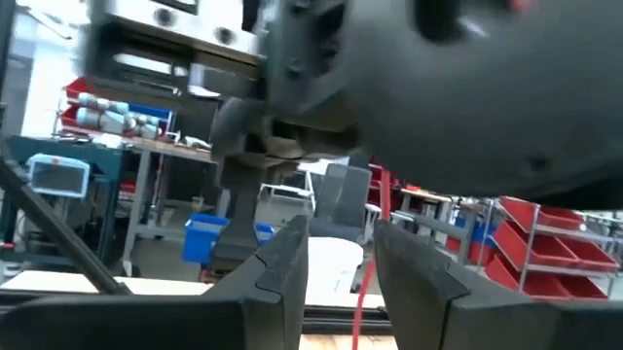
Query: what is distance of pixel (288,88) to the camera
Report lengths in cm.
Result: Roughly 11 cm from the viewpoint.
Query: Depth order question: does pixel (272,19) come after pixel (160,240) going away from the camera?
Result: No
Query: Farther one, pixel (191,170) or pixel (181,142)?
Result: I think pixel (191,170).
Query: which one closer to camera, pixel (368,229) or pixel (238,282)?
Result: Pixel (238,282) sits closer.
